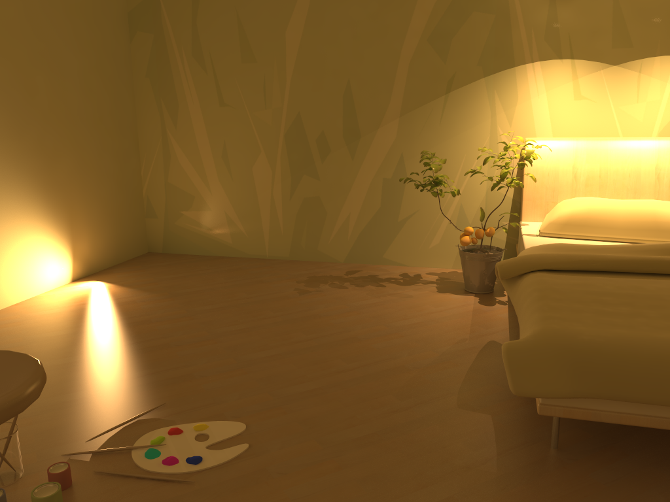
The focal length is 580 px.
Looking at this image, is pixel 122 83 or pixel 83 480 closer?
pixel 83 480

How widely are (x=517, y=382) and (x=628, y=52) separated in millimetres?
2668

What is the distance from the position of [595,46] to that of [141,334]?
308cm

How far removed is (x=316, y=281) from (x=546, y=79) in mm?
1918

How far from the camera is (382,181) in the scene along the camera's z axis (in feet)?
13.2

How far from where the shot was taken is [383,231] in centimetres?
410

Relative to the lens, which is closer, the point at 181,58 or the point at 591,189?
the point at 591,189

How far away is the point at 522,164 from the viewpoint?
323 centimetres

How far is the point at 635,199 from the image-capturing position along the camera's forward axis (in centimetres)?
344

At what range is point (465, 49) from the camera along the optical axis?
12.1 ft

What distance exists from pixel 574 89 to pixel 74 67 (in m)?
3.17

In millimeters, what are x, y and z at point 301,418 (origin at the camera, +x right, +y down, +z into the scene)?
(-119, 590, 2046)

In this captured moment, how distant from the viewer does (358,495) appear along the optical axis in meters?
1.62

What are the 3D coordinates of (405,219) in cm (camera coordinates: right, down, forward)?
(49, -22, 403)

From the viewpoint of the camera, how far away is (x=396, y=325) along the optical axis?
2.95 m

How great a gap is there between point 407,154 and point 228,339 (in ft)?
6.12

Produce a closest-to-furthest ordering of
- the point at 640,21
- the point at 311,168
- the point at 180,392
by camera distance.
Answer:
the point at 180,392 < the point at 640,21 < the point at 311,168

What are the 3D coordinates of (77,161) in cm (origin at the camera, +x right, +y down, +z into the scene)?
(-169, -59, 382)

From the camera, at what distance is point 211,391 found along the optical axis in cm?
225

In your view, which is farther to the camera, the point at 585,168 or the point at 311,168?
the point at 311,168

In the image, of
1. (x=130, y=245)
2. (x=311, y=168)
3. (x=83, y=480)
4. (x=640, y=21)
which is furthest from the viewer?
(x=130, y=245)

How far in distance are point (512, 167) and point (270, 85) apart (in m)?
1.79

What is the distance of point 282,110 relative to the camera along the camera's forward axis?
4.09 meters
